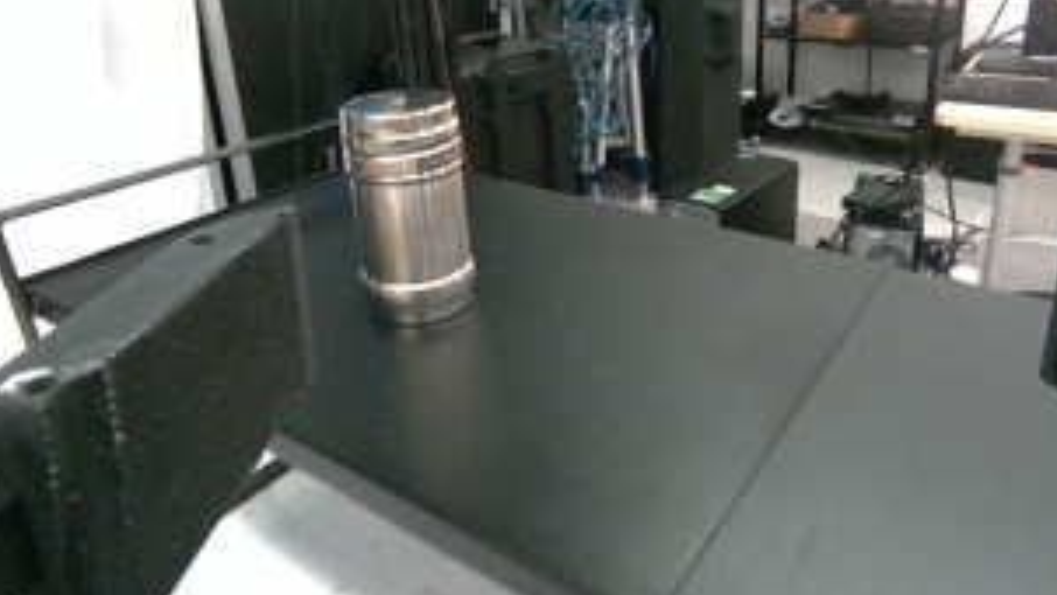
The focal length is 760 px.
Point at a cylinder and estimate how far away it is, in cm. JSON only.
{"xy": [400, 127], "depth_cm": 25.3}
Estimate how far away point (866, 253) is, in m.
1.580
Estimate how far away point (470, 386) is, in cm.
24.0
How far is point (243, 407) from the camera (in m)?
0.077
